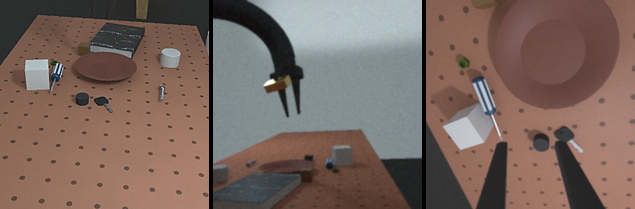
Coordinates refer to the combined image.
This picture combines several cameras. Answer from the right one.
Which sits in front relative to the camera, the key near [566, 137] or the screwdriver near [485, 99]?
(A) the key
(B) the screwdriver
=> (B)
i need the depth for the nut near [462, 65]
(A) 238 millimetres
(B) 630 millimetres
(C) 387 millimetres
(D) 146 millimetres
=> (A)
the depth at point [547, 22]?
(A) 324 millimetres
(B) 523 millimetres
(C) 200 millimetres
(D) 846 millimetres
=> (C)
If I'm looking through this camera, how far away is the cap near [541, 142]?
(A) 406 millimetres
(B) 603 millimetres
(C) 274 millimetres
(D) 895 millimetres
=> (C)
